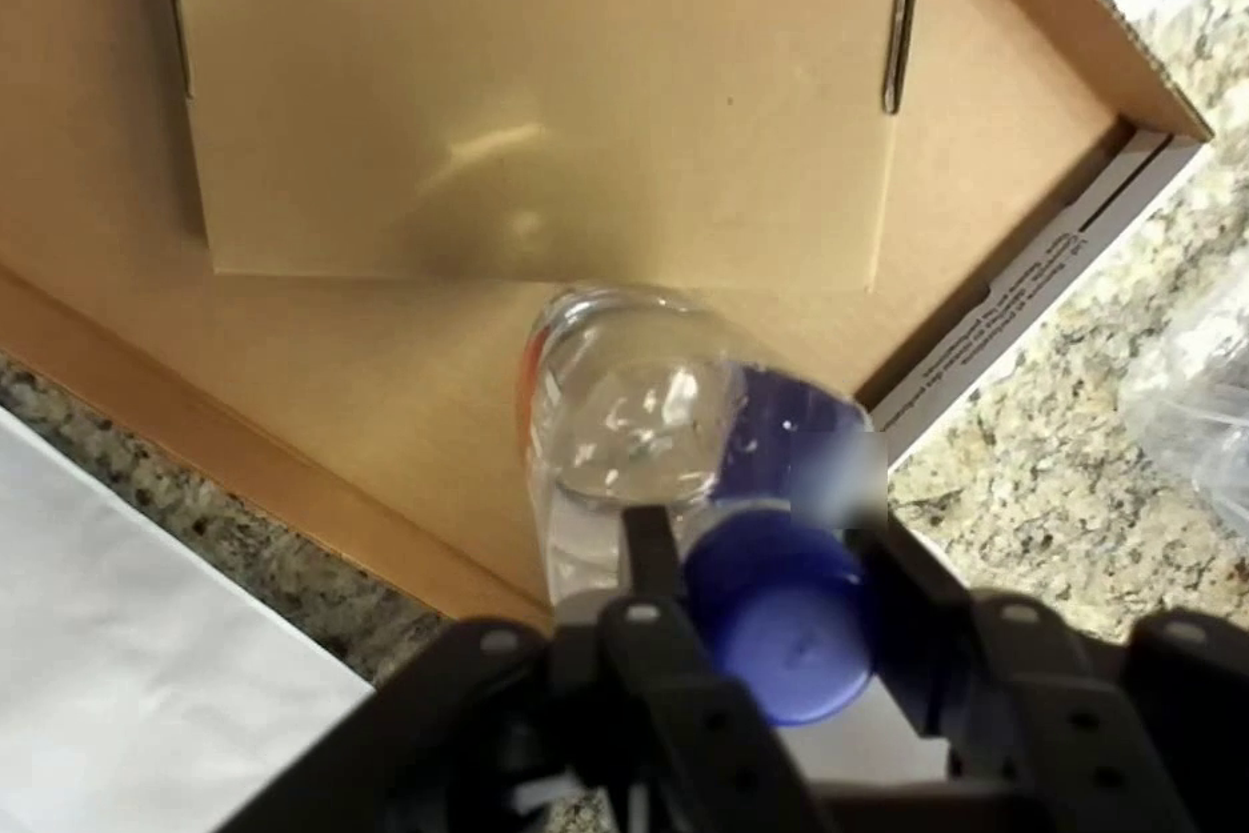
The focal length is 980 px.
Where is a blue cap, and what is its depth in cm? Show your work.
Position in the image: (773, 573)
Opposite edges: (737, 514), (835, 711)
Apparent size = √((835 - 737)² + (711 - 514)²) = 220 px
Physical size ≈ 3.5 cm
Depth = focal length · physical size / apparent size = 980 · 3.5 / 220 = 15.6 cm
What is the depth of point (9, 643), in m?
0.281
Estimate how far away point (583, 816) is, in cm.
51.4
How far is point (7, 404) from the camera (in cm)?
38.2
